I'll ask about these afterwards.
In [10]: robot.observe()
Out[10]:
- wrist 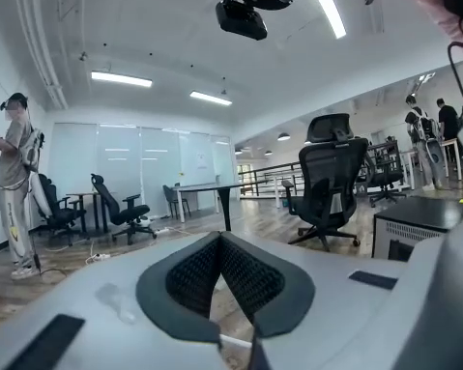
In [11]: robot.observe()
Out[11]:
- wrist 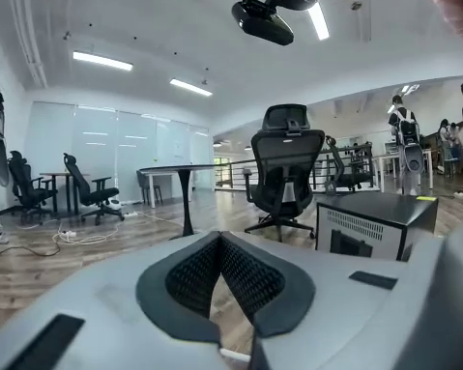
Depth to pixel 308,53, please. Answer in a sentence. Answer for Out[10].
The estimated depth of pixel 308,53 from the camera is 2.73 meters.

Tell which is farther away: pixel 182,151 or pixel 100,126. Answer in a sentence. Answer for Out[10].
Of the two, pixel 182,151 and pixel 100,126, the farther is pixel 182,151.

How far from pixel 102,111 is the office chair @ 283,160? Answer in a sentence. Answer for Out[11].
The distance from the office chair @ 283,160 to pixel 102,111 is 4.10 meters.

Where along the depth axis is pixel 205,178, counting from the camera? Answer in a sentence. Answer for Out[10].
From the lens, pixel 205,178 is about 4.51 meters away.

